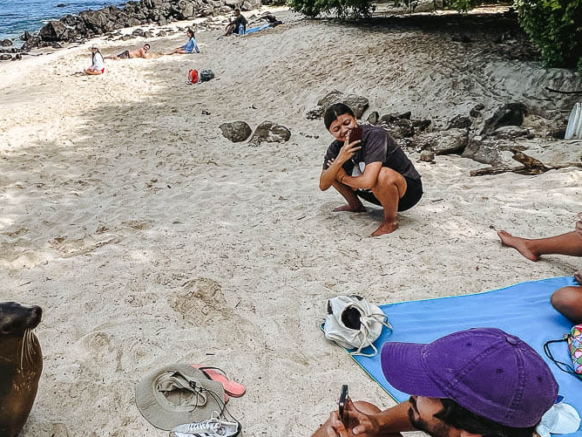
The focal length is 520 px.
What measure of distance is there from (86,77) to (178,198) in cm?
1012

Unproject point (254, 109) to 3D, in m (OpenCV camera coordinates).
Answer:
(-0.94, -2.37, 11.96)

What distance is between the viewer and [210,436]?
3.09m

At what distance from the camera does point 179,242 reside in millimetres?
5594

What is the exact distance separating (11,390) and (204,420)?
1224mm

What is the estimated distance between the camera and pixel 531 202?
673 centimetres

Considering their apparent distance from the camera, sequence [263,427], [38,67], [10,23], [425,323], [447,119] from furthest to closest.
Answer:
[10,23], [38,67], [447,119], [425,323], [263,427]

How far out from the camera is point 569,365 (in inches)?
158

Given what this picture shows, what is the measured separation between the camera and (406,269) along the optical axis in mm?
5307

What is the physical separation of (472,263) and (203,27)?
22.4m

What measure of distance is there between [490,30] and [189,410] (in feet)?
42.6

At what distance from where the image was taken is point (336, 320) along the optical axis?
13.7 feet

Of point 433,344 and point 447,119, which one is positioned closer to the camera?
point 433,344

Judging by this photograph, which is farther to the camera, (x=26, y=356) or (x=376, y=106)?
(x=376, y=106)

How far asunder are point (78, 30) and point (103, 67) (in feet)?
40.4

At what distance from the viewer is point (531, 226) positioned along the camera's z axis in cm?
621

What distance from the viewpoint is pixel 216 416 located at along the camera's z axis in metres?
3.31

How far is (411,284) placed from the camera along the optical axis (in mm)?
5059

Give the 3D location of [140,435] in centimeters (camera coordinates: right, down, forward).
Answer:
(-95, 137, 308)

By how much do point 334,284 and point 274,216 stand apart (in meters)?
1.65

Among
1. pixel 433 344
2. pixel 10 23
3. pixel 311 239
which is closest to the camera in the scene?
pixel 433 344

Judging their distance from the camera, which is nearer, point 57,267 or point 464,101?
point 57,267

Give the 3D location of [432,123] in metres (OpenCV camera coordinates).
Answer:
(2.20, -1.56, 9.92)
